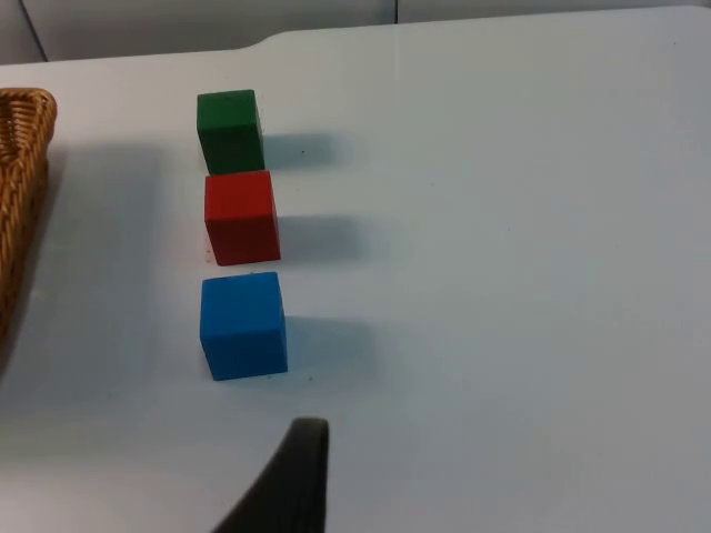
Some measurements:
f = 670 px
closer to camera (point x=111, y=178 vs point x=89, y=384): Point x=89, y=384
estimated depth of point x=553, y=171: 22.4 inches
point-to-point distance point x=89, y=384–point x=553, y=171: 15.6 inches
